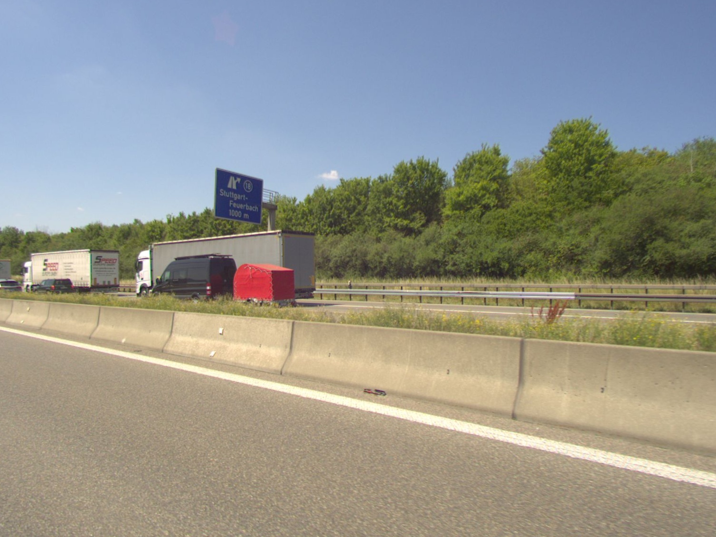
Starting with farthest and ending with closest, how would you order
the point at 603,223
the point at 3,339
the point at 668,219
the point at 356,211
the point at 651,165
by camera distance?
the point at 356,211 → the point at 651,165 → the point at 603,223 → the point at 668,219 → the point at 3,339

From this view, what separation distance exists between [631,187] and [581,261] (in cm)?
899

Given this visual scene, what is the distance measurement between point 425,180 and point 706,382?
1890 inches

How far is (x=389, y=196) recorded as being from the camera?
48.5 meters

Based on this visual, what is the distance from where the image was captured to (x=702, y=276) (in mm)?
29407

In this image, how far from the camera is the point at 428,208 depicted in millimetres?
50668

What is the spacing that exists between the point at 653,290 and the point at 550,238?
416 inches

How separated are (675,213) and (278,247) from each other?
24.9 metres

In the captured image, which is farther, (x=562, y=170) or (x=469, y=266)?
(x=562, y=170)

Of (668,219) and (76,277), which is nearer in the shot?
(668,219)

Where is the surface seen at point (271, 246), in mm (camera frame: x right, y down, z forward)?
(-4657, -1152, 25195)

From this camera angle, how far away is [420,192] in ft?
158

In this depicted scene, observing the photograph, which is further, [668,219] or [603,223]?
[603,223]

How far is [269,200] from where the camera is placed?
127ft

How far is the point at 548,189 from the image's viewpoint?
40.5m

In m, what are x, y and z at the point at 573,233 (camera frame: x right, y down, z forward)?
(14.93, -2.36, 33.99)

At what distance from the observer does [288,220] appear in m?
58.1

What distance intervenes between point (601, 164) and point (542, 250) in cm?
1106

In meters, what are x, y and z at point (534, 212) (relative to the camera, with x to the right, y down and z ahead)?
(13.60, -4.17, 37.64)

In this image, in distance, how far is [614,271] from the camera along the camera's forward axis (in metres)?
31.7

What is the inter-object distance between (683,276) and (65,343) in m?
32.1

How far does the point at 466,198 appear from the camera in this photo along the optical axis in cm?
4291

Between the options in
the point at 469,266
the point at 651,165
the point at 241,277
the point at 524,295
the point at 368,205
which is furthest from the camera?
the point at 368,205
